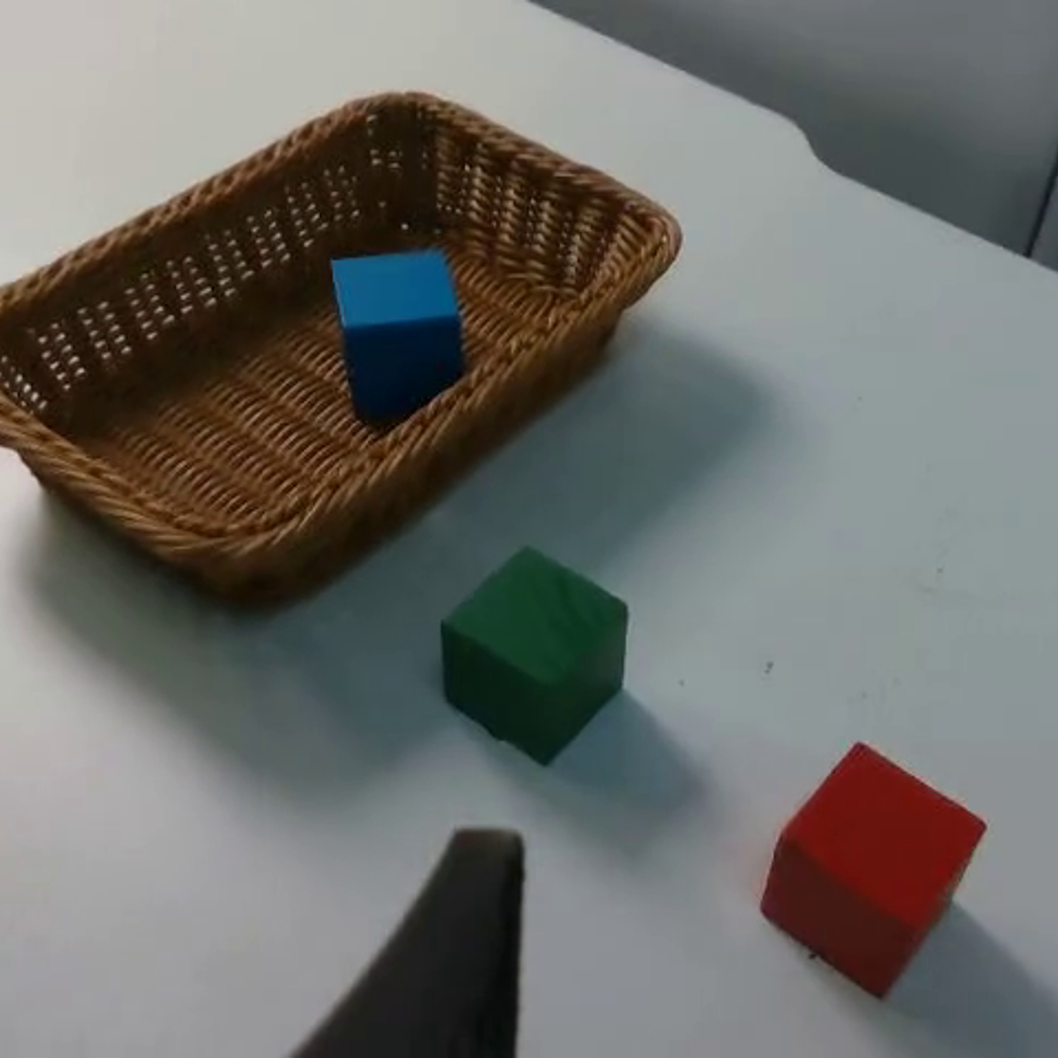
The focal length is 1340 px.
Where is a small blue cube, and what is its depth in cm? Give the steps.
Location: (400, 318)
Edge pixels: (344, 344), (460, 328)
Span in pixels = sqrt((460 - 344)^2 + (344 - 328)^2) = 117 px
True span ≈ 5.0 cm
Distance from the camera = focal length * true span / span in pixels = 1340 * 5.0 / 117 = 57.3 cm
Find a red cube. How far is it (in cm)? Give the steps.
Location: (871, 860)
Edge pixels: (811, 949), (922, 783)
Span in pixels = sqrt((922 - 811)^2 + (949 - 783)^2) = 200 px
True span ≈ 6.7 cm
Distance from the camera = focal length * true span / span in pixels = 1340 * 6.7 / 200 = 44.9 cm
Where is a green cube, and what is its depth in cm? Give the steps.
Location: (532, 644)
Edge pixels: (474, 717), (594, 585)
Span in pixels = sqrt((594 - 474)^2 + (717 - 585)^2) = 178 px
True span ≈ 6.8 cm
Distance from the camera = focal length * true span / span in pixels = 1340 * 6.8 / 178 = 51.2 cm
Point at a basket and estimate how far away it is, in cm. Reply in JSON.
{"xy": [162, 373], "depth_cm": 62.2}
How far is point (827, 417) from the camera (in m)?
0.64
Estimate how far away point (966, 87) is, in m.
0.78
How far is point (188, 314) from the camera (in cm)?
62.8
